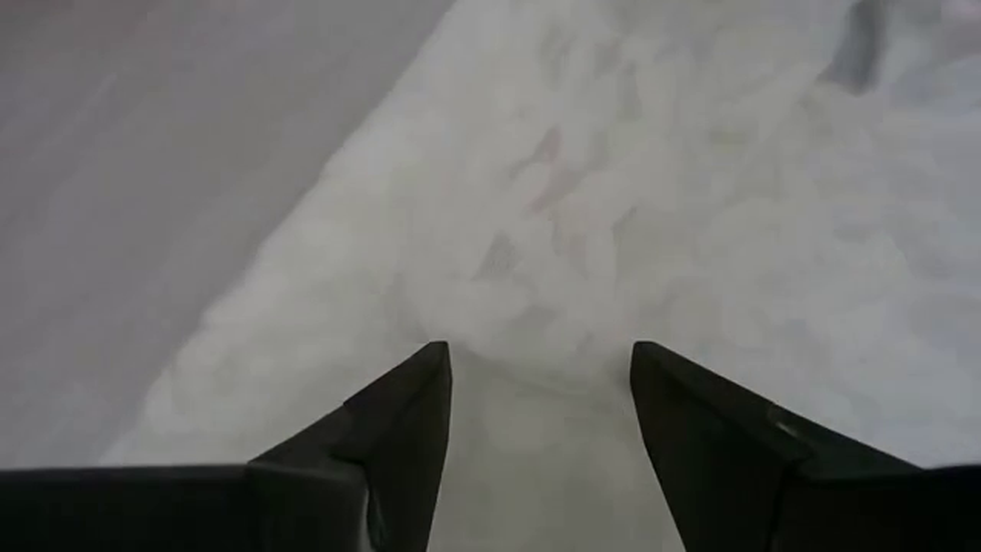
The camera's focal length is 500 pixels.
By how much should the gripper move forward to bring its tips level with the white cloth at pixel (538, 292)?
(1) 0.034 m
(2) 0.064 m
1
